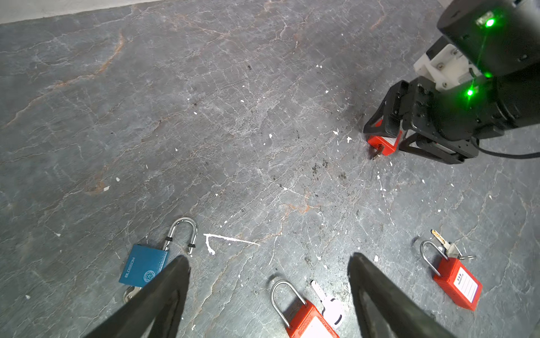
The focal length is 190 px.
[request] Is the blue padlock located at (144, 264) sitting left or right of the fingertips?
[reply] Hmm, left.
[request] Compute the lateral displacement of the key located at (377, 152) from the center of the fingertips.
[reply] About 7.2 inches to the right, I think.
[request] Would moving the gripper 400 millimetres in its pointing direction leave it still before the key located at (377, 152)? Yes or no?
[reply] No.
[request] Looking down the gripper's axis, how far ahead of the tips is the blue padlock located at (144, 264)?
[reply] 2.8 inches ahead.
